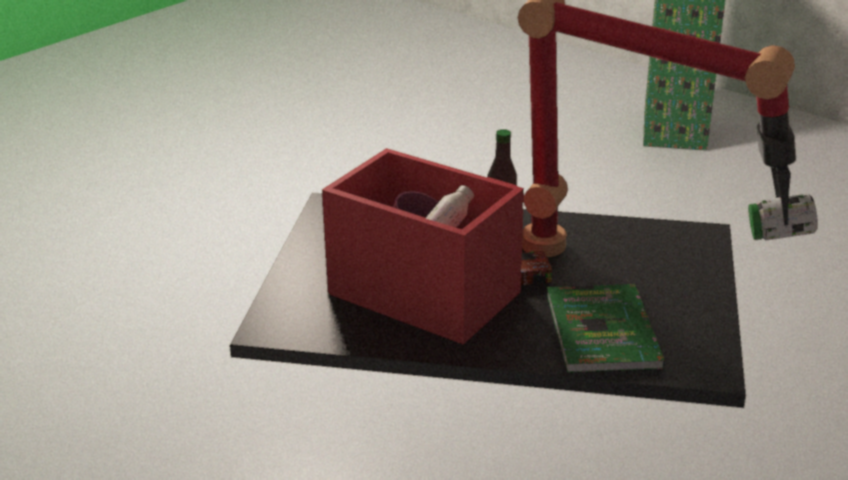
Question: Tell me how far into the scene the book @ (604, 328) sits, measured from the camera.
Answer: Around 210 centimetres.

Question: Tell me the distance from the viewpoint to the jar @ (773, 220).
Answer: Around 210 centimetres.

Question: Compute the depth of the spot at (533, 246) in camera coordinates.
Answer: Around 234 centimetres.

Question: How far is the spot at (607, 315) from where the picture was taken?
Answer: Around 214 centimetres.

Question: i need the depth for the spot at (330, 265)
Answer: Around 220 centimetres.

